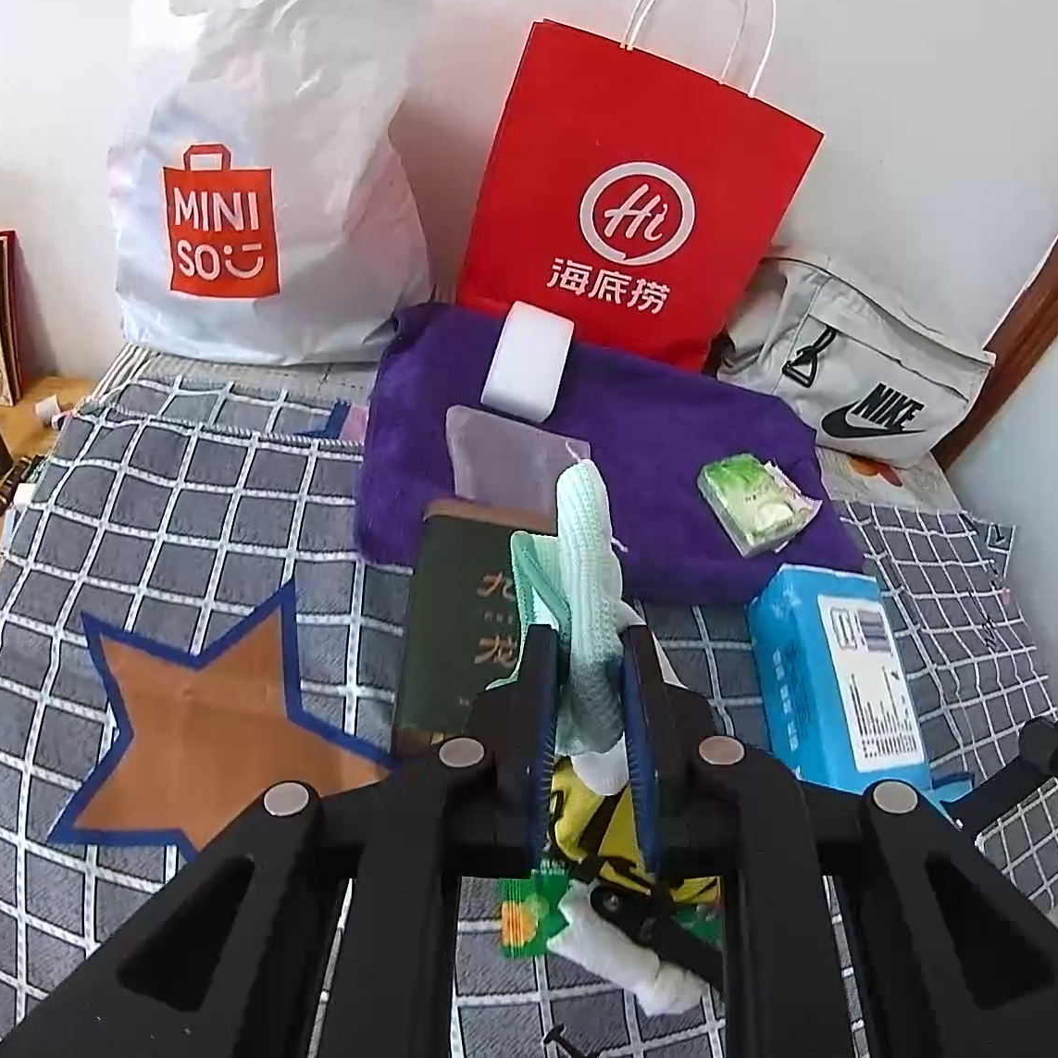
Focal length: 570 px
If this photo were flipped top-to-bottom, on which side of centre would the green tissue pack be: right or left?
Right.
If the white sponge is towed to the left on screen, is it being pulled toward the green tissue pack?
No.
Dragging the Miniso bag located at (272, 161) to the right in the image: toward the centre or away from the centre?
Toward the centre.
Which of the pale mint-white glove or the green tissue pack would a ball rolled straight from the camera at constant speed hit first, if aimed at each in turn?
The pale mint-white glove.
